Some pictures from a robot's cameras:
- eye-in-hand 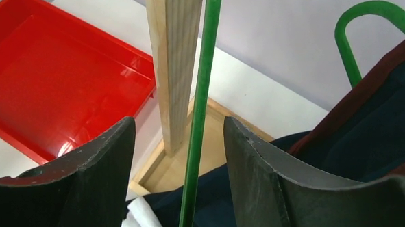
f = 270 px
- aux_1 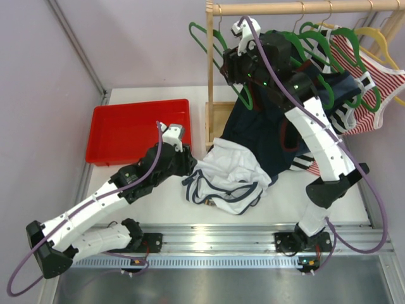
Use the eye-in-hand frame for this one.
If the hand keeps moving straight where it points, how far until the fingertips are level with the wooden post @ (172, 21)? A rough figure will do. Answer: 6 cm
